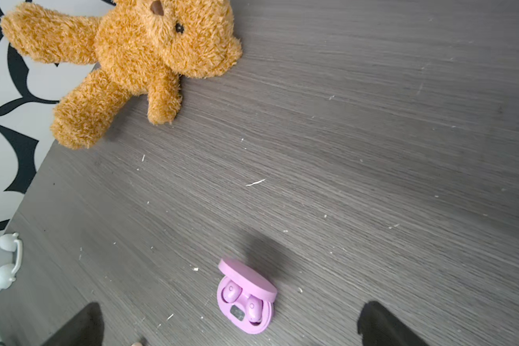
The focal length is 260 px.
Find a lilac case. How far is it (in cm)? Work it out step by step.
Pixel: (254, 286)
Endpoints: (220, 281), (271, 316)
Size in pixels = √((271 − 220)² + (316 − 281)²) = 62 px
Actual size ≈ 5.7 cm
Depth = focal length × actual size ÷ size in pixels = 260 × 5.7 ÷ 62 = 23.9 cm
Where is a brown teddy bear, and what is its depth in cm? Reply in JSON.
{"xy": [165, 34], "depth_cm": 32.7}
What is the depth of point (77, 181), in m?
0.456
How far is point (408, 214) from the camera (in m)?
0.239
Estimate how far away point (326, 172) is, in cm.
28.1
